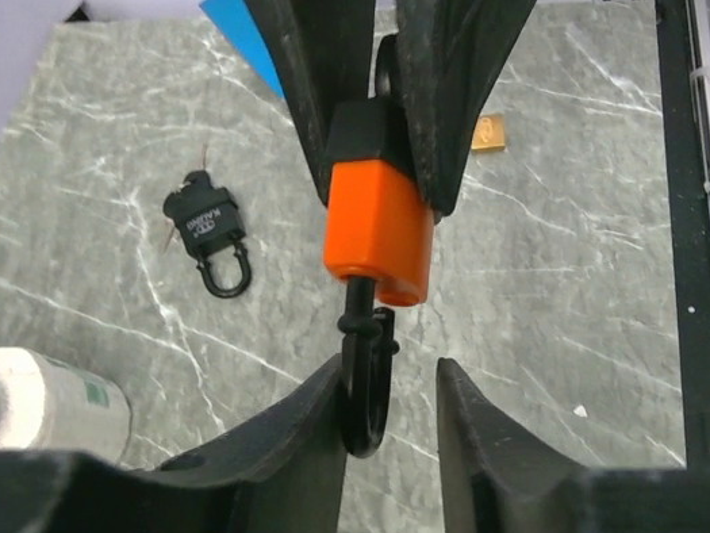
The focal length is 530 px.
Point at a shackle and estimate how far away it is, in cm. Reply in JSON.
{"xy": [365, 399], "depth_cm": 12.0}
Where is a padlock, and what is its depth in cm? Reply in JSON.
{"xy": [379, 227], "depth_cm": 12.0}
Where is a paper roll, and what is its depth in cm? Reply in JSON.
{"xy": [39, 399], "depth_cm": 35.2}
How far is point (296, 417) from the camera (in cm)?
9.7
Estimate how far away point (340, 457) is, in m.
0.12
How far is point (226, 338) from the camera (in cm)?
45.6
